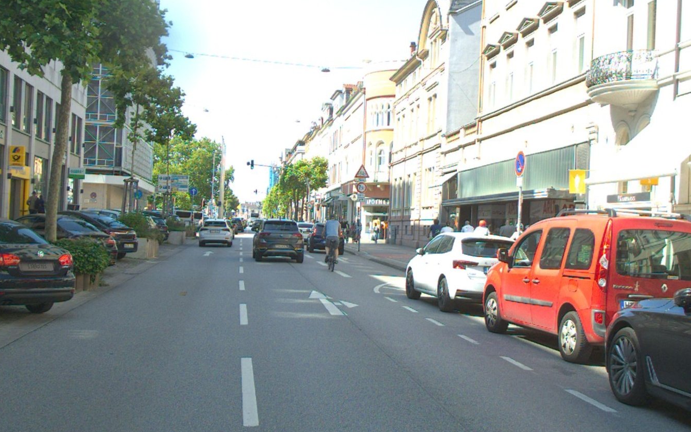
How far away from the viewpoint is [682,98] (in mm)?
21592

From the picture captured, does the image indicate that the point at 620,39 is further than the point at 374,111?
No

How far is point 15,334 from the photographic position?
11.0 m

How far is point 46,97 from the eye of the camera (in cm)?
5053

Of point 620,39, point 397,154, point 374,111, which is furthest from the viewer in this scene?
point 374,111

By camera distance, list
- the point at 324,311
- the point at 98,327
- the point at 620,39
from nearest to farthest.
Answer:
1. the point at 98,327
2. the point at 324,311
3. the point at 620,39

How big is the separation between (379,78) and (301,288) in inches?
2372

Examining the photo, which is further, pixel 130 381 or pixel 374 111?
pixel 374 111

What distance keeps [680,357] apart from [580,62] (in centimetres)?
2437

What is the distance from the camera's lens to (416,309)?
1555 cm

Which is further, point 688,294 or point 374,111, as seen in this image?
point 374,111

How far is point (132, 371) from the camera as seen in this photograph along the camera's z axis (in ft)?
27.4

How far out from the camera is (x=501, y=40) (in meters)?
37.5

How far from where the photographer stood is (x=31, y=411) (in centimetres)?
649

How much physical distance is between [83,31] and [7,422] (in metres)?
11.6

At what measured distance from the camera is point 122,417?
6.45 m

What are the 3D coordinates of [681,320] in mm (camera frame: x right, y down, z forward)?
(2751, 817, 6951)

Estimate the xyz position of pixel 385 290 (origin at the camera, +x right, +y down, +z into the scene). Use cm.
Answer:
(96, 169, 1990)

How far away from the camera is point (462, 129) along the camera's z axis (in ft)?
144

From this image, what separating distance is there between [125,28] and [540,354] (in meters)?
10.9

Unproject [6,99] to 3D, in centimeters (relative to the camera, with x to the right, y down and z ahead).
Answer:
(-1738, -567, 4237)

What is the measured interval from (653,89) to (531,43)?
11.6 m

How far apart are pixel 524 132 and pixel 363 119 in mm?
46246
